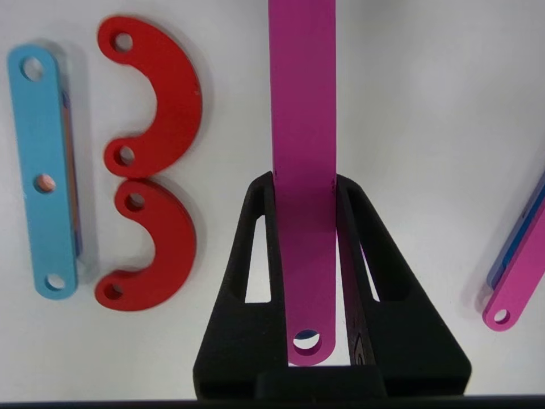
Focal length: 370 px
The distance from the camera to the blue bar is 7 in.
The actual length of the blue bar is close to 5 in.
